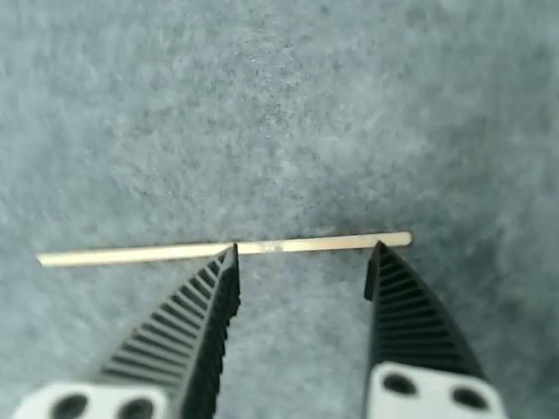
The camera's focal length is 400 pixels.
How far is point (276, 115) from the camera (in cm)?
17.8
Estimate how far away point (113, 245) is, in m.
0.192
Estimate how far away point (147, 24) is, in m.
0.197
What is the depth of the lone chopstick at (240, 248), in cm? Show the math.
Real size ≈ 17.5 cm
Edges: (38, 260), (412, 238)
Size in pixels = √((412 - 38)² + (260 - 238)²) = 375 px
Distance from the camera = focal length × real size / size in pixels = 400 × 17.5 / 375 = 18.7 cm
